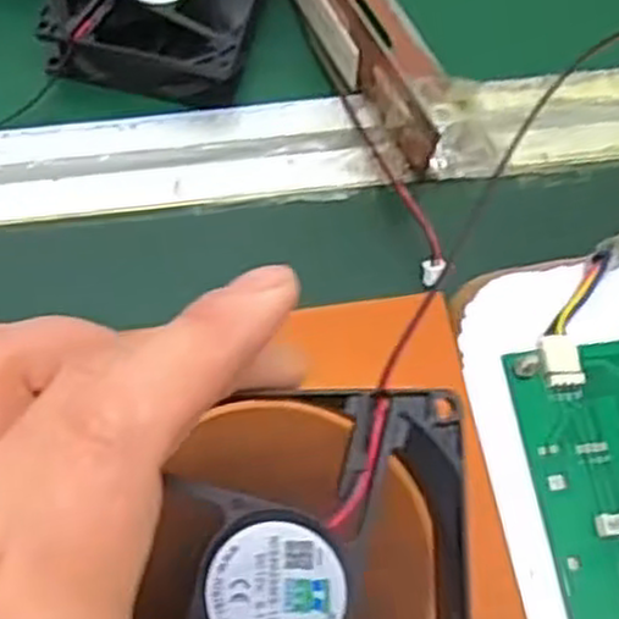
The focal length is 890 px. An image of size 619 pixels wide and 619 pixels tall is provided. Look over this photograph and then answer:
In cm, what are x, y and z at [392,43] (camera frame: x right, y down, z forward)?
(3.4, -11.0, 37.3)

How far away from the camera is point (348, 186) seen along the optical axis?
342mm

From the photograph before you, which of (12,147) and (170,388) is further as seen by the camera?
(12,147)

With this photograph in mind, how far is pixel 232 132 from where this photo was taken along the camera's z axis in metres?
0.350

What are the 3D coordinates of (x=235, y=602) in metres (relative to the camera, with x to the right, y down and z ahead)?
(-0.015, 0.059, 0.179)

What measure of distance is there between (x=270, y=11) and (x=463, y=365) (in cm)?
18.8

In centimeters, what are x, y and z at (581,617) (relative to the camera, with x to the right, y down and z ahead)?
(7.9, 9.0, 26.7)

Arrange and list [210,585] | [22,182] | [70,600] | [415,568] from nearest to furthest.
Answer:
[70,600] < [210,585] < [415,568] < [22,182]

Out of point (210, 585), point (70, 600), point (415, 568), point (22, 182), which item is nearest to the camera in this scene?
point (70, 600)

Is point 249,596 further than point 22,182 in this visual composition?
No

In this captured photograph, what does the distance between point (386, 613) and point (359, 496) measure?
1.32 inches

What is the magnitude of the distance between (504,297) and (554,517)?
0.075 meters

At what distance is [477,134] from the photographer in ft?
1.161

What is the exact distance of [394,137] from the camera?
34.4cm

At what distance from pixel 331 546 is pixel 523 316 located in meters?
0.147

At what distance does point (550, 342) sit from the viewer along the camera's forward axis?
29.8 cm

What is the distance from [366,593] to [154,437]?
84 mm

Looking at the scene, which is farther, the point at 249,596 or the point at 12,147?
the point at 12,147

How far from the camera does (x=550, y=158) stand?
0.355m

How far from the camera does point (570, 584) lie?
27.1cm

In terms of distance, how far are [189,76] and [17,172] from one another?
76 millimetres

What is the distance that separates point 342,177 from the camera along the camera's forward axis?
34.5cm

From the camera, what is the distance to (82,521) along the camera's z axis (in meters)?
0.135
